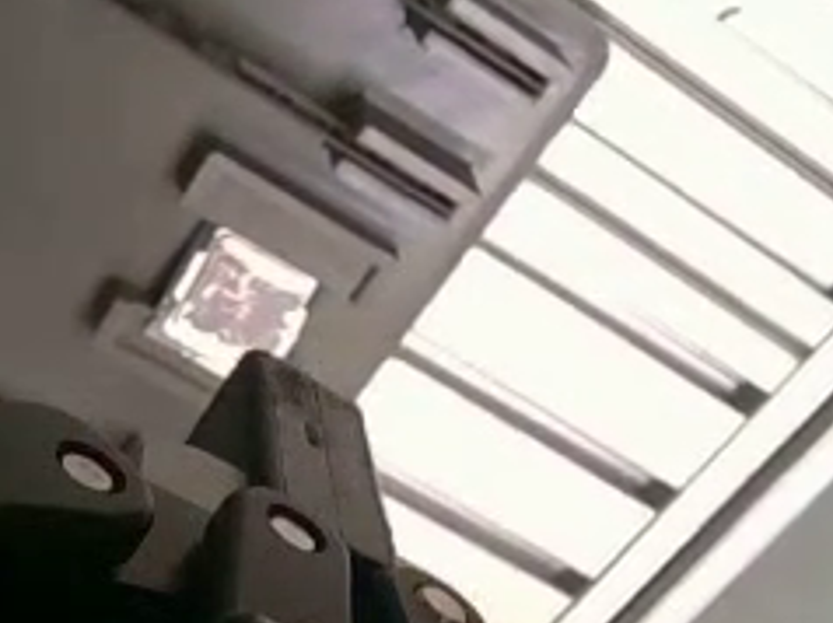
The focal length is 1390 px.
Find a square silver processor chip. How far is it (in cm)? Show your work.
Position in the image: (243, 299)
Edge pixels: (179, 277), (297, 346)
Apparent size = √((297 - 179)² + (346 - 277)²) = 137 px
Physical size ≈ 3.7 cm
Distance = focal length · physical size / apparent size = 1390 · 3.7 / 137 = 37.5 cm
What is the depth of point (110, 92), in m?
0.343
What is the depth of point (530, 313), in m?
0.386
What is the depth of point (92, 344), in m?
0.381
